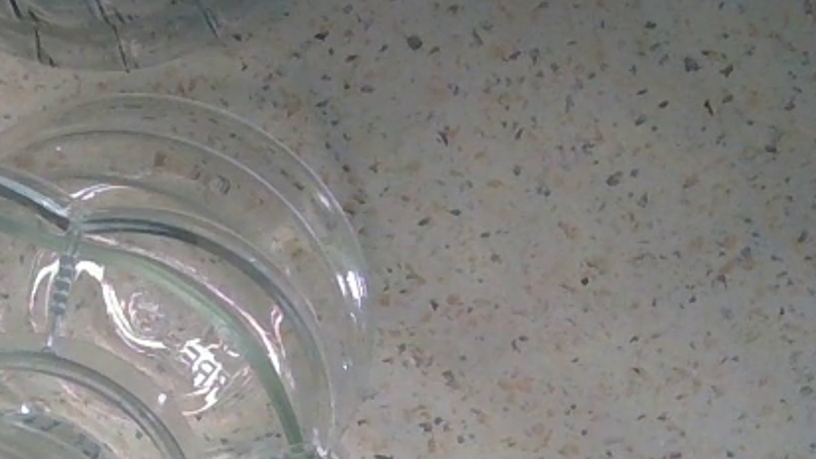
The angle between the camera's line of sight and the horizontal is 77°.
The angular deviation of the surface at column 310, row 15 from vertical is 90°.
